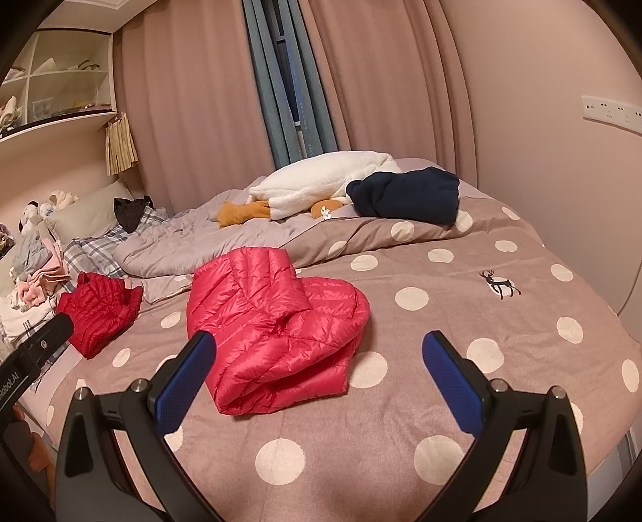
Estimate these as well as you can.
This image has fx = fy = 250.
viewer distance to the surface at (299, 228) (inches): 25.5
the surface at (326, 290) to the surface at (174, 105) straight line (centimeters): 154.5
